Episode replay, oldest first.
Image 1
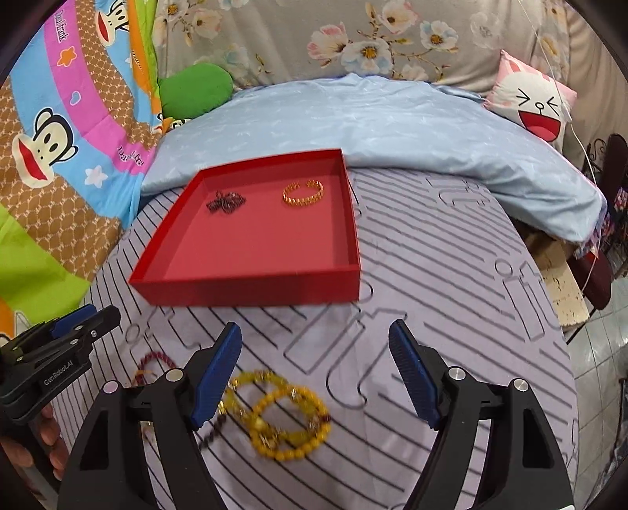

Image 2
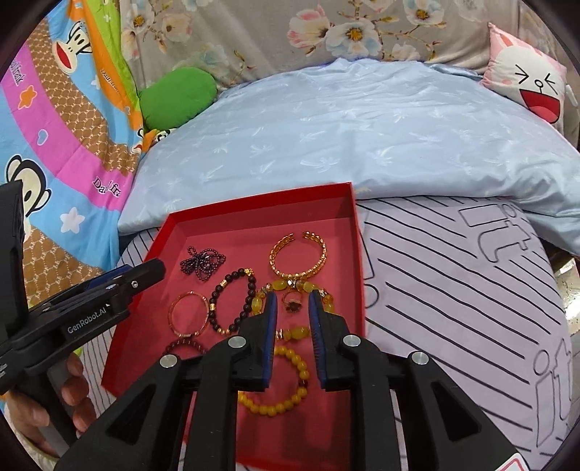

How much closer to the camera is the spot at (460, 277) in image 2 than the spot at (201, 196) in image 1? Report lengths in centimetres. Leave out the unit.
20.3

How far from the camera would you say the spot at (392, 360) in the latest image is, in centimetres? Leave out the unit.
7.0

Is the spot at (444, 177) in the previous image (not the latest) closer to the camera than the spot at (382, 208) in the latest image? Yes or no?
No

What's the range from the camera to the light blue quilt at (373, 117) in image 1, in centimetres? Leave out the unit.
47.8

